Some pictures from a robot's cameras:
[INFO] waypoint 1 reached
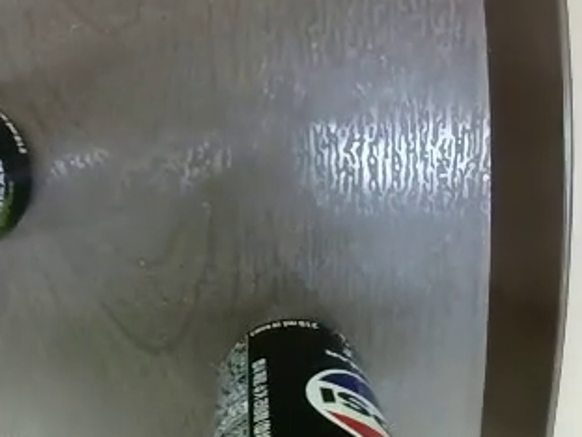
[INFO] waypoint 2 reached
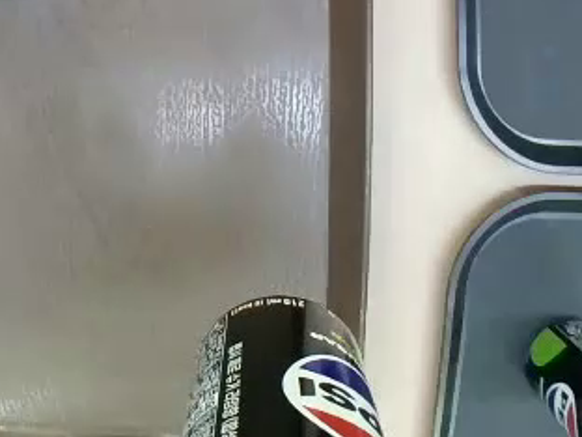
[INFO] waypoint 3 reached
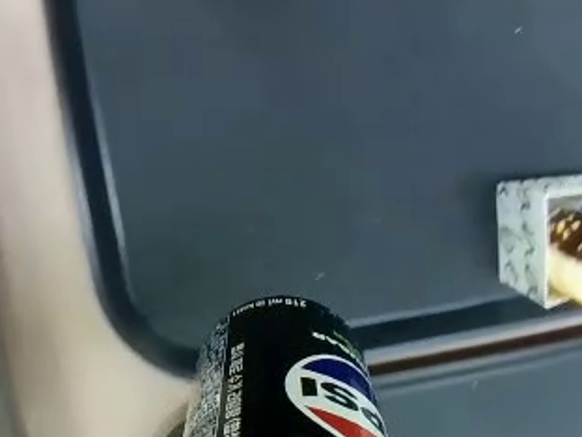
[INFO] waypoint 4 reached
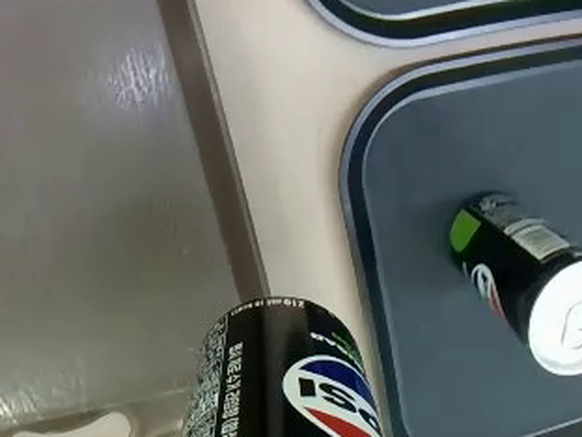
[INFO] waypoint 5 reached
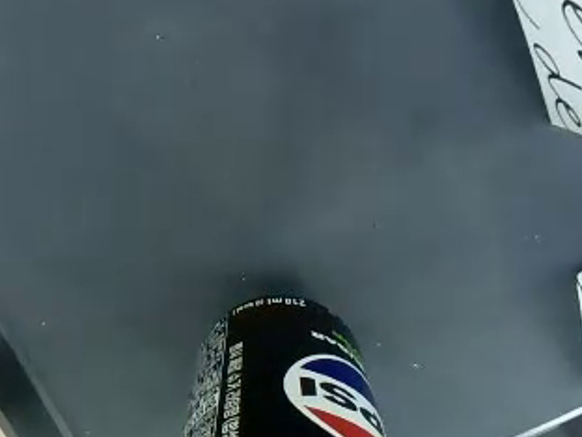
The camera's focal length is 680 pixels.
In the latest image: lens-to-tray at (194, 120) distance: 199mm
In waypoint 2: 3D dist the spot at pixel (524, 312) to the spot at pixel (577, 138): 105mm
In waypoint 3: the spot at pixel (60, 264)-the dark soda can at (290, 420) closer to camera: the dark soda can at (290, 420)
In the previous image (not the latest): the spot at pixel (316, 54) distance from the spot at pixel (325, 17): 21mm
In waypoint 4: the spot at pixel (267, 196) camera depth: 362mm
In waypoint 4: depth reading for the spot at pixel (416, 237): 376mm
